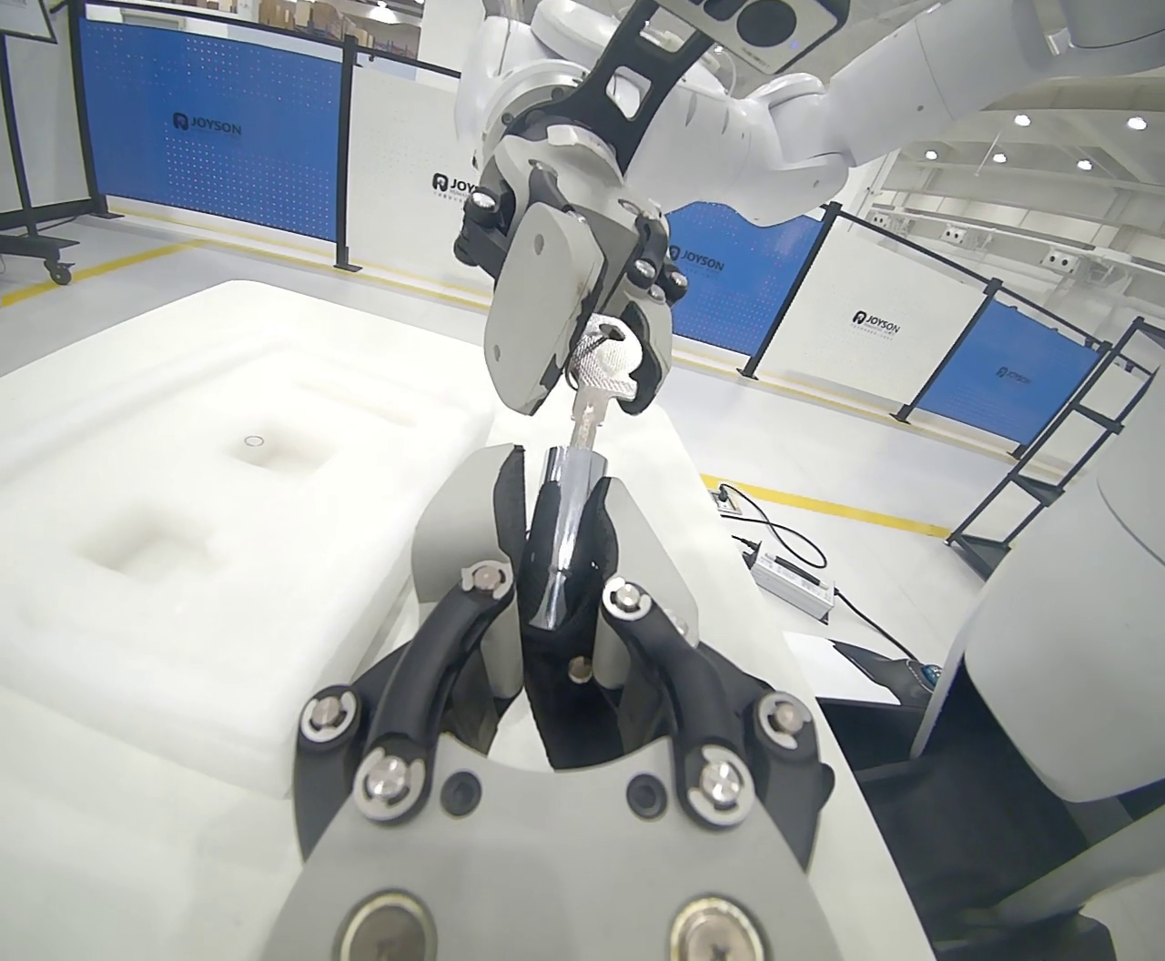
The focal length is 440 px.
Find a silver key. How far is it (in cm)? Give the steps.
Location: (604, 359)
Endpoints: (575, 379), (636, 388)
Size in the image = sqrt((636 - 575)^2 + (388 - 379)^2) = 62 px
Actual size: about 1.9 cm
Depth = focal length * actual size / size in the image = 440 * 1.9 / 62 = 13.5 cm
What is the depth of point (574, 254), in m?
0.12
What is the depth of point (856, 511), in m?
2.04
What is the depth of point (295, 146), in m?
2.37
